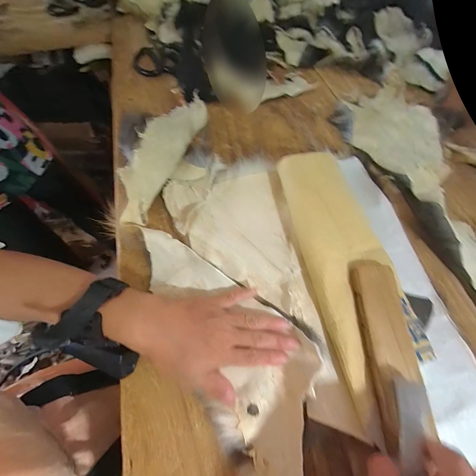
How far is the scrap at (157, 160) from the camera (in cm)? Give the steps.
Opposite edges: (196, 95), (120, 222)
Real size ≈ 22.3 cm
Size in the image = √((196 − 120)² + (222 − 95)²) = 148 px
Focal length ≈ 240 px
Depth = focal length × real size ÷ size in the image = 240 × 22.3 ÷ 148 = 36.2 cm
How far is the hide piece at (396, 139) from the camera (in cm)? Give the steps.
Opposite edges: (333, 116), (445, 208)
Real size ≈ 24.2 cm
Size in the image = √((445 − 333)² + (208 − 116)²) = 145 px
Depth = focal length × real size ÷ size in the image = 240 × 24.2 ÷ 145 = 40.1 cm
